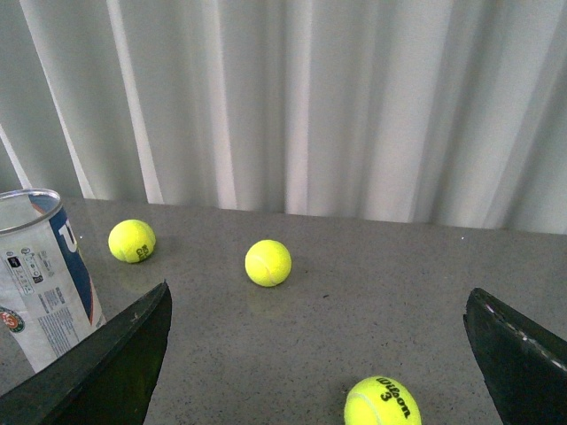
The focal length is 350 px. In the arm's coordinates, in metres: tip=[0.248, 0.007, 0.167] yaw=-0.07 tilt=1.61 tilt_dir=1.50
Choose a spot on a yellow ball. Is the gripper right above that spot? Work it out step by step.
Yellow ball: at (378, 400)
Where the gripper would land: below the image
Error right in the image ≈ 0.071 m
Error up in the image ≈ 0.121 m
Image right, in the arm's axes = (cos(yaw), sin(yaw)) = (cos(-0.07), sin(-0.07)) = (0.998, -0.070)
Image up, in the arm's axes = (-sin(yaw), cos(yaw)) = (0.070, 0.998)
Move = error right × image right + error up × image up = 0.071 × (0.998, -0.070) + 0.121 × (0.070, 0.998) = (0.079, 0.116) m
Target = tip + move = (0.248, 0.007) + (0.079, 0.116) = (0.327, 0.123) m
Length of the move = √(0.079² + 0.116²) = 0.140 m
Lined up (within 0.02 m)? 0.140 ≥ 0.02, so no
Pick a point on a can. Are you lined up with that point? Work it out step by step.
Can: at (50, 305)
Where the gripper would land: below the image
Error right in the image ≈ -0.219 m
Error up in the image ≈ 0.158 m
Image right, in the arm's axes = (cos(yaw), sin(yaw)) = (cos(-0.07), sin(-0.07)) = (0.998, -0.070)
Image up, in the arm's axes = (-sin(yaw), cos(yaw)) = (0.070, 0.998)
Move = error right × image right + error up × image up = -0.219 × (0.998, -0.070) + 0.158 × (0.070, 0.998) = (-0.208, 0.173) m
Target = tip + move = (0.248, 0.007) + (-0.208, 0.173) = (0.040, 0.180) m
Length of the move = √((-0.208)² + 0.173²) = 0.271 m
Lined up (within 0.02 m)? 0.271 ≥ 0.02, so no
